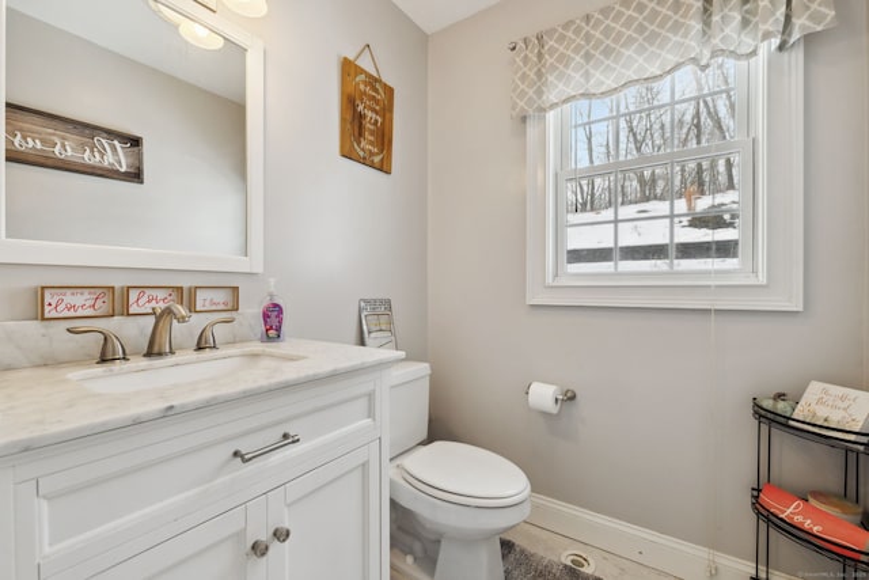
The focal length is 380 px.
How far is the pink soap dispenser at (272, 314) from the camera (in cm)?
131.8
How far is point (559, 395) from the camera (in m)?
1.689
